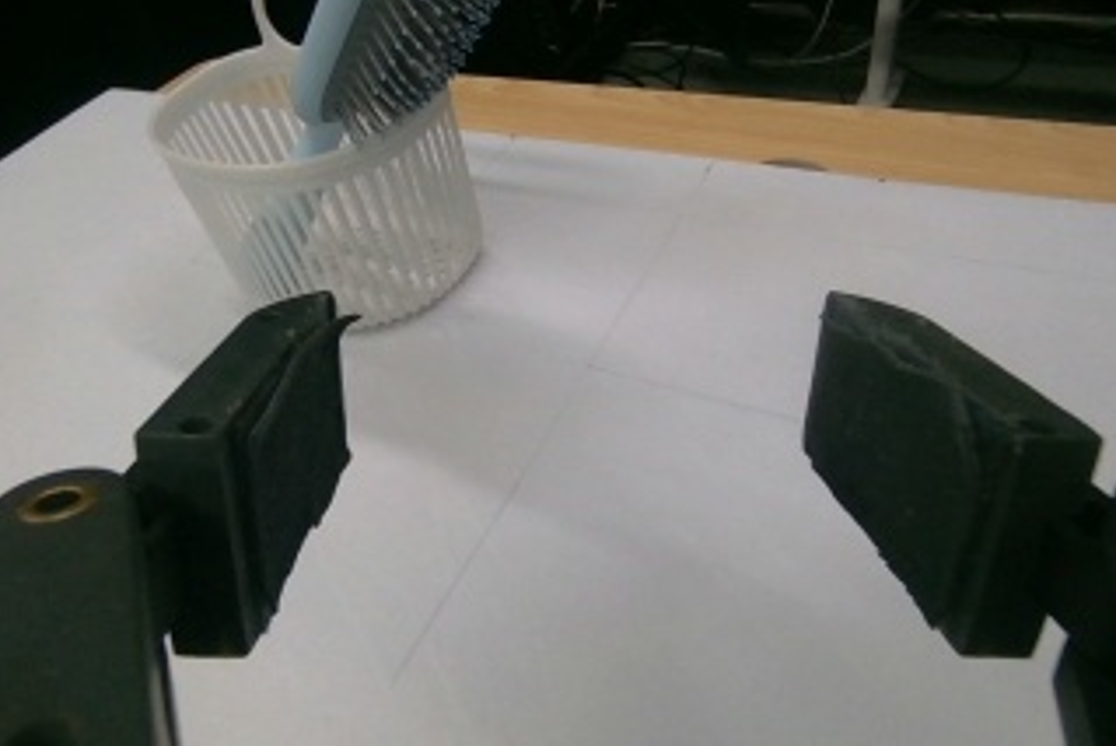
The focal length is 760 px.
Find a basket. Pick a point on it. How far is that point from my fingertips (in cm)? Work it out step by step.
Where the fingertips would meet: pixel (576, 369), depth ≈ 11.2 cm
Basket: pixel (351, 222), depth ≈ 29.5 cm
Ahead = object depth - fingertip depth = 29.5 - 11.2 = 18.3 cm
Right of the fingertips ≈ -7.3 cm
Down from the fingertips ≈ -4.6 cm
Distance = sqrt(ahead^2 + right^2 + down^2) = sqrt(18.3^2 + (-7.3)^2 + (-4.6)^2) = 20.2 cm
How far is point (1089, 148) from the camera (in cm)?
36.6
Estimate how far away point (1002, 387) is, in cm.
7.5
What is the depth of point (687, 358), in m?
0.293
